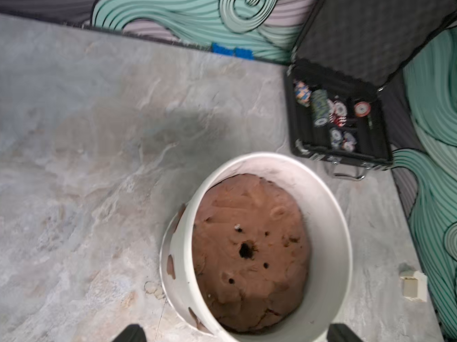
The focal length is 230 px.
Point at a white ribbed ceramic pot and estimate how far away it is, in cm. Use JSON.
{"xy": [332, 267], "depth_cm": 29.1}
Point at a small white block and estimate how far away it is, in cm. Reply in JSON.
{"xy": [414, 285], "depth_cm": 52.4}
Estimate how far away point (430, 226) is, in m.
0.626
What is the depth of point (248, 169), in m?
0.287
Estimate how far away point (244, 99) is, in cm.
49.6
